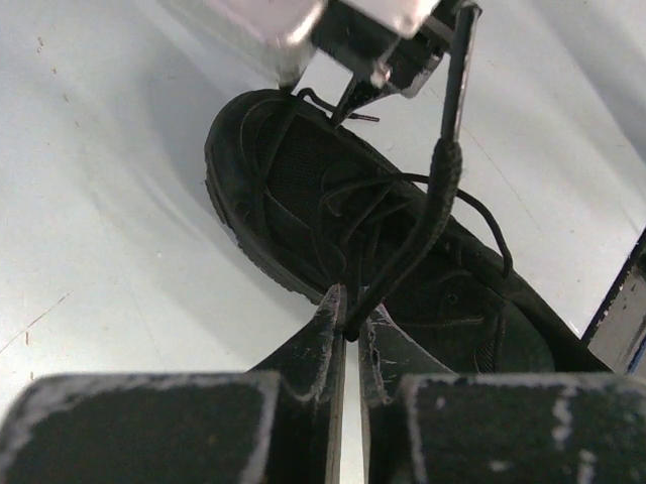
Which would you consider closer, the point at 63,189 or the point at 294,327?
the point at 63,189

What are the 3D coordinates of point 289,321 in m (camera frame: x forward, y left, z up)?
(0.280, 0.021, -0.051)

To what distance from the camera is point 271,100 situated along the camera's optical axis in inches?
8.97

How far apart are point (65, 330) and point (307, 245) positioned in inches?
5.36

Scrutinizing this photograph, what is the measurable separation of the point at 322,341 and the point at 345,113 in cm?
16.2

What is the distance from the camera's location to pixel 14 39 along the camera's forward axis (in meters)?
0.24

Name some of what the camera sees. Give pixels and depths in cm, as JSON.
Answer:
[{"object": "shoe", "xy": [332, 217], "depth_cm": 21.7}]

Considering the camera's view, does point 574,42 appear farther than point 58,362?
Yes

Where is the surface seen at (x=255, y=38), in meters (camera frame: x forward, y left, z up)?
(0.093, 0.014, 0.043)

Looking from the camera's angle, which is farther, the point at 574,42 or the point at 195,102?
the point at 574,42

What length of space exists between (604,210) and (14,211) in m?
0.46

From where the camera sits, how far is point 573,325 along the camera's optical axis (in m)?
0.37

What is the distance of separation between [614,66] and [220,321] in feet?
1.48

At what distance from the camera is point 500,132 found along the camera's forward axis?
1.164ft

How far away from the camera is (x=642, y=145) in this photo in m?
0.42

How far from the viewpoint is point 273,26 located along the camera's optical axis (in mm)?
86

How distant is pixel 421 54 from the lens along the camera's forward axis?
0.14m

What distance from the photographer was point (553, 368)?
250mm
